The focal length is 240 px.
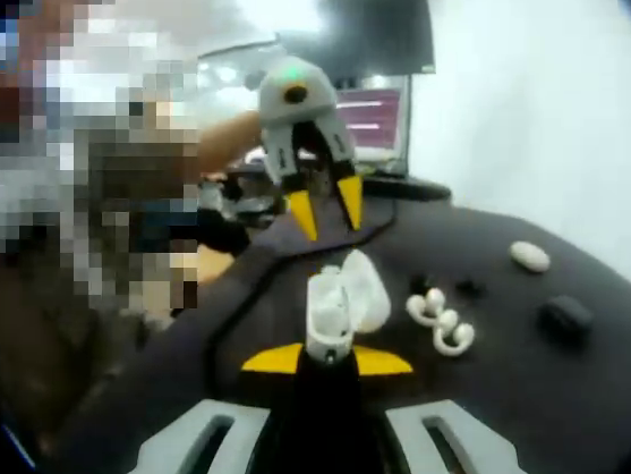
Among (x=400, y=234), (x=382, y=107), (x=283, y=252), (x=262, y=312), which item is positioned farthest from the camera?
(x=382, y=107)

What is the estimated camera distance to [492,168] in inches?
29.02

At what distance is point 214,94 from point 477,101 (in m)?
2.595

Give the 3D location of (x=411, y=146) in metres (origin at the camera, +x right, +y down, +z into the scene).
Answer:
(0.844, -0.801, 1.897)

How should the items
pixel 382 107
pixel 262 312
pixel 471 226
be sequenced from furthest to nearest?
pixel 382 107 → pixel 471 226 → pixel 262 312

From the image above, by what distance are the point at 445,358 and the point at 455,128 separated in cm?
130.7

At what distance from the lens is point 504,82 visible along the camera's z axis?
1.730ft

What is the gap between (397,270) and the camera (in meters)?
0.221

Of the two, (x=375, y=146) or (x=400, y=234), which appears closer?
(x=400, y=234)

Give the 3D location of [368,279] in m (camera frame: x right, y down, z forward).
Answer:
(0.024, 0.019, 0.105)

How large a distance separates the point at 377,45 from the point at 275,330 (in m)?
0.757

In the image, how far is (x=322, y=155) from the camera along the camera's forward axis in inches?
9.16

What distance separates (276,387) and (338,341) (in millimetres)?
33

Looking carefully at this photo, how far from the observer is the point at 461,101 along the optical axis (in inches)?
35.70

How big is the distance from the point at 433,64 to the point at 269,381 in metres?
0.706

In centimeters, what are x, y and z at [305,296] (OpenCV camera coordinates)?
(-0.8, 4.4, 17.6)

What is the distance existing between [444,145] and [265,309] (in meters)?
1.449

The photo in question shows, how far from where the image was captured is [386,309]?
0.094 m

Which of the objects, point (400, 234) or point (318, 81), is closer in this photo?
point (318, 81)

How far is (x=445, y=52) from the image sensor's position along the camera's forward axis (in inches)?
36.98

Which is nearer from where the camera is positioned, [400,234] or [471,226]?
[400,234]

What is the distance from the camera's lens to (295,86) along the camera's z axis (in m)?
0.180

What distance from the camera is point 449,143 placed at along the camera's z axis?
113.7cm
